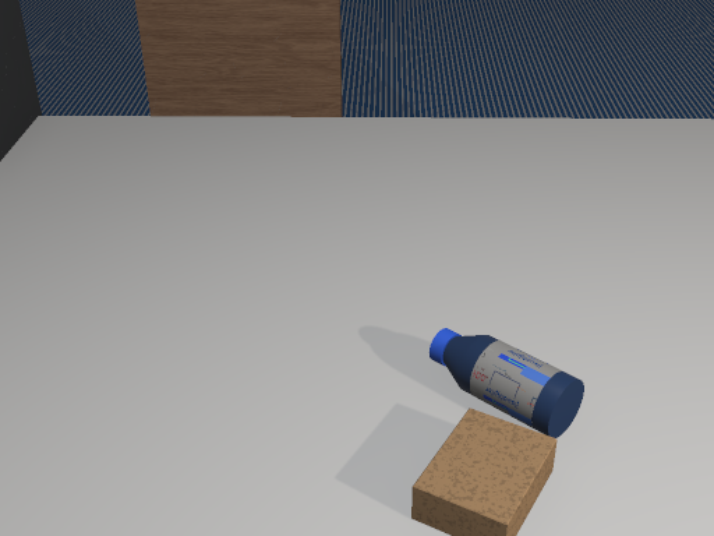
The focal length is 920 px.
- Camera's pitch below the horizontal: 32 degrees
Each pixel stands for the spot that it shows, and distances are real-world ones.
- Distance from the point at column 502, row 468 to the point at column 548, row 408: 7.2cm
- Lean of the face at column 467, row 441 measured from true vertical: 90 degrees
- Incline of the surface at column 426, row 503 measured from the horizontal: 90 degrees
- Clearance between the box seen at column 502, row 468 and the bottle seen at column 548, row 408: 1.9cm
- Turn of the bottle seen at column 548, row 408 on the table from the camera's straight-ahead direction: 47 degrees
